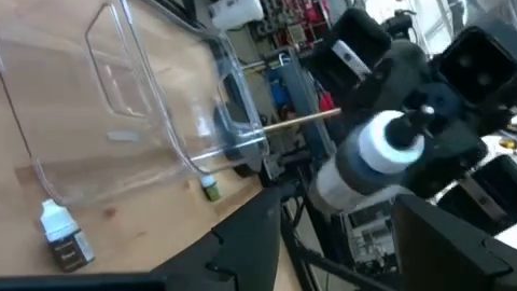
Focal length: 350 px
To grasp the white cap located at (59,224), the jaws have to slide left.
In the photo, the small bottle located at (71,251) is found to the left of the gripper.
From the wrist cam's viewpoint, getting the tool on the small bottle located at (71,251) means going down.
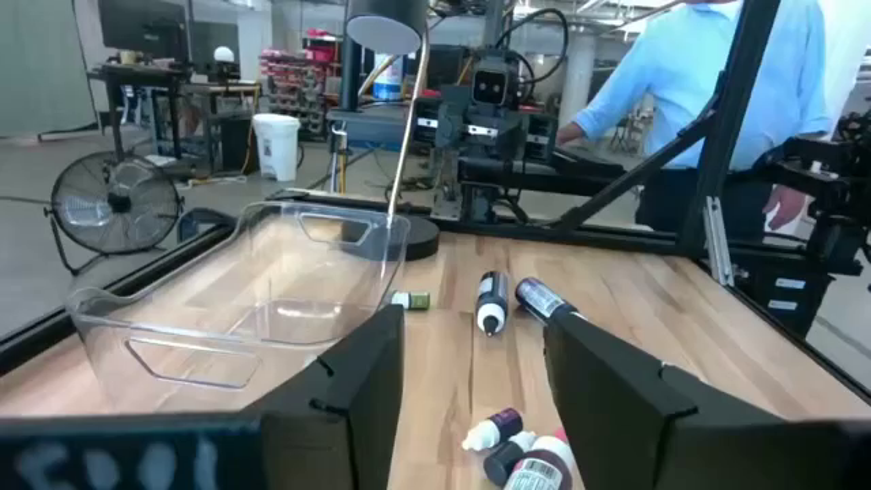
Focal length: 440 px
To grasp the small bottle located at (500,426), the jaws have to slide right.
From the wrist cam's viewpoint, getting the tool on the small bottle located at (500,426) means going down.
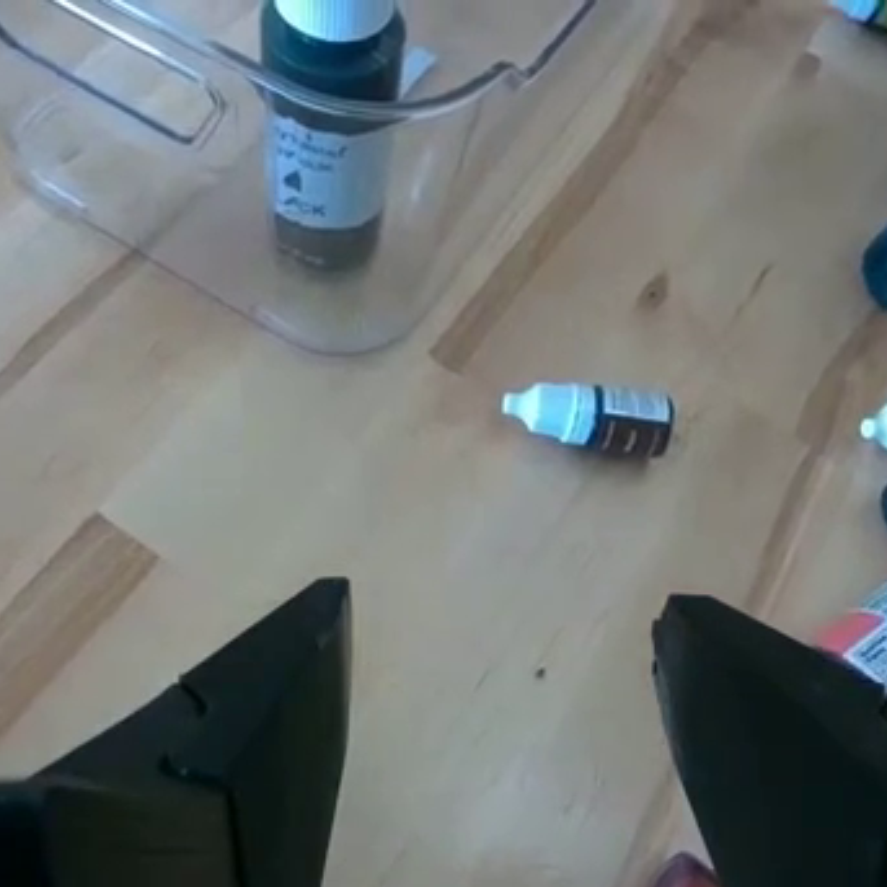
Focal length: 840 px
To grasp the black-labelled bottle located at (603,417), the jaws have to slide right.
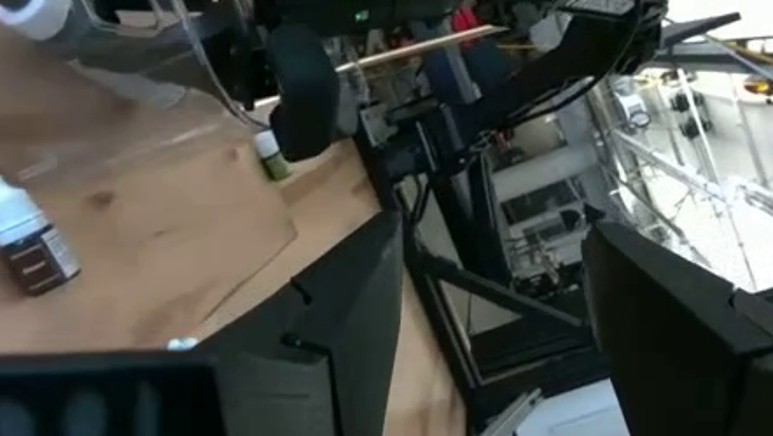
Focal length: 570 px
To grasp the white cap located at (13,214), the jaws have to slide left.
